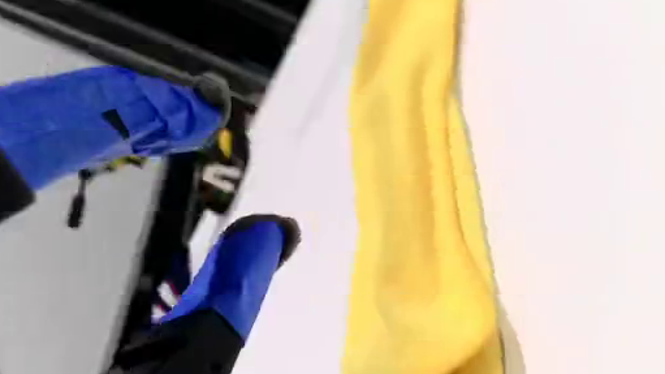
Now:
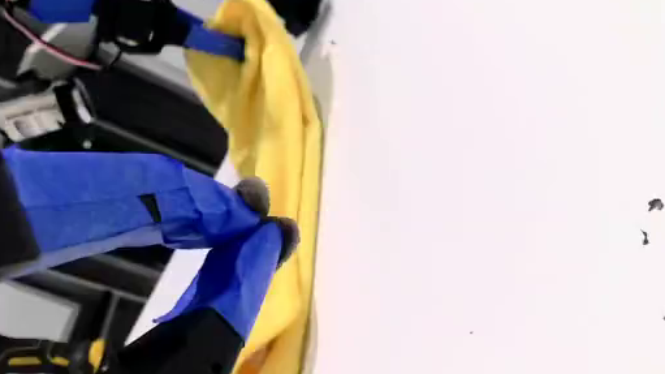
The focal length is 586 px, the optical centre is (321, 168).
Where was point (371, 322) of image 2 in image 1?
[562, 120]
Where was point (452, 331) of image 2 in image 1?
out of view
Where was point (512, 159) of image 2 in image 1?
out of view
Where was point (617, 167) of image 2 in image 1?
out of view
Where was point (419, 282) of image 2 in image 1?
[634, 81]
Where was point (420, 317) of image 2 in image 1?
[637, 118]
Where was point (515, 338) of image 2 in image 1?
out of view
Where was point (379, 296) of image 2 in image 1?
[572, 93]
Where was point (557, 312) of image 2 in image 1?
out of view
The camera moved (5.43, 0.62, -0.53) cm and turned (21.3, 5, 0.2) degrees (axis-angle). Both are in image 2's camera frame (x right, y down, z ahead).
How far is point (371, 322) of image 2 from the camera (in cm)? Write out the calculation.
Match in image 1: (562, 120)
Lens distortion: small
Corrected for the turn = (562, 120) rotated by (-21.3, -5, -0.2) degrees = (512, 340)
Disparity in x = 512 - 371 = 141 px
Pixels from centre = 512 - 321 = 191 px
Depth = (focal length * move right - pixels from centre * move ahead) / disparity = (586 * 5.43 - 191 * (-0.53)) / 141 = (3181.98 - (-101.23)) / 141 = 3283.21 / 141 = 23.3 cm
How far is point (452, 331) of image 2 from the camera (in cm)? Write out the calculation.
Match in image 1: out of view, so can't triangulate
Estimated depth: about 18.8 cm
